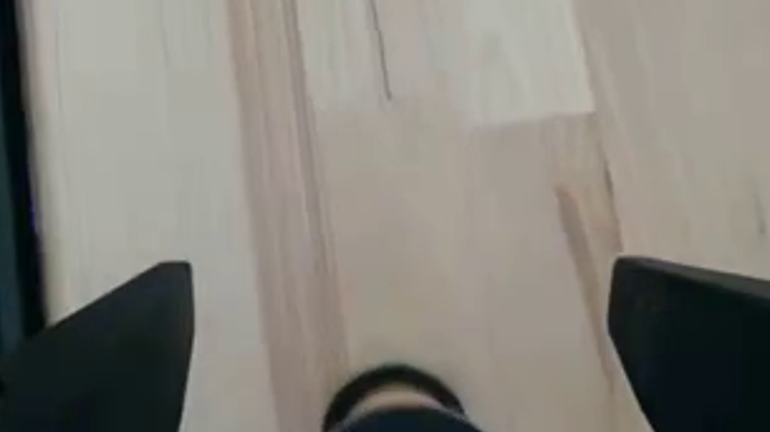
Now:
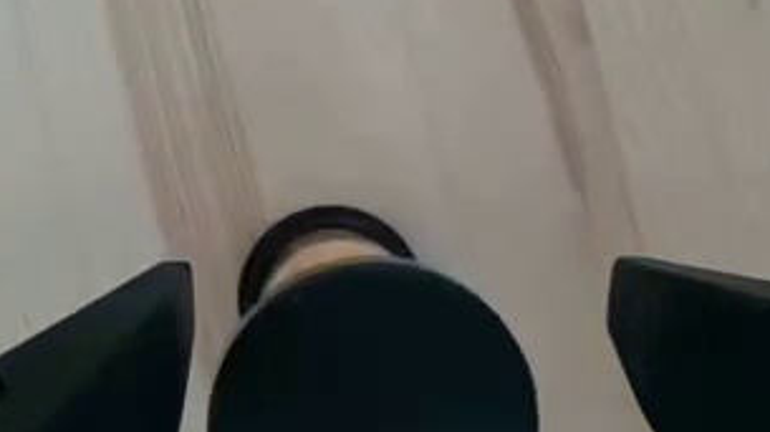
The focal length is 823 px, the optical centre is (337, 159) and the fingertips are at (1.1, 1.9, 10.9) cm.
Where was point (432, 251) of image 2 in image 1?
[479, 411]
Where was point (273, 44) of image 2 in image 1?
[371, 232]
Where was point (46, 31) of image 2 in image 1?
[203, 205]
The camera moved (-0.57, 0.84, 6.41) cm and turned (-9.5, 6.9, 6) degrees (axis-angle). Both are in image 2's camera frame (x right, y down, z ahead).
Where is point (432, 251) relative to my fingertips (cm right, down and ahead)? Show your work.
Match in image 1: (479, 411)
Lens distortion: small
Without the rotation = (479, 411) rotated by (9.5, -6.9, -6) degrees = (393, 255)
Parallax in x = 393 - 432 = -39 px
Pixels from centre = 393 - 337 = 56 px
Depth = (focal length * move right - pixels from centre * move ahead) / parallax = (823 * (-0.57) - 56 * 6.41) / (-39) = (-469.11 - 358.96) / (-39) = -828.07 / (-39) = 21.2 cm
Right of the camera = (x - centre x) * depth / focal length = (432 - 337) * 21.2 / 823 = 2.4 cm
Down from the camera = (y - centre y) * depth / focal length = (251 - 159) * 21.2 / 823 = 2.4 cm
Offset = (right, down, depth) - fingertips = (2.4, 2.4, 21.2) - (1.1, 1.9, 10.9) = (1.3, 0.5, 10.3) cm
Is that point where the fingertips would close? no
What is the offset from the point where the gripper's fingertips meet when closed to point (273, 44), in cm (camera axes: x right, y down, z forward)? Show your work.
Match in image 1: (371, 232)
Lens distortion: small
Without the rotation = (371, 232) rotated by (9.5, -6.9, -6) degrees = (272, 97)
Parallax in y = 97 - 44 = 53 px
Pixels from centre = 97 - 159 = -62 px
Depth = (focal length * move down - pixels from centre * move ahead) / parallax = (823 * 0.84 - (-62) * 6.41) / 53 = (691.32 - (-397.42)) / 53 = 1088.74 / 53 = 20.5 cm
Right of the camera = (x - centre x) * depth / focal length = (273 - 337) * 20.5 / 823 = -1.6 cm
Down from the camera = (y - centre y) * depth / focal length = (44 - 159) * 20.5 / 823 = -2.9 cm
Offset = (right, down, depth) - fingertips = (-1.6, -2.9, 20.5) - (1.1, 1.9, 10.9) = (-2.7, -4.8, 9.6) cm
Is that point where the fingertips would close? no
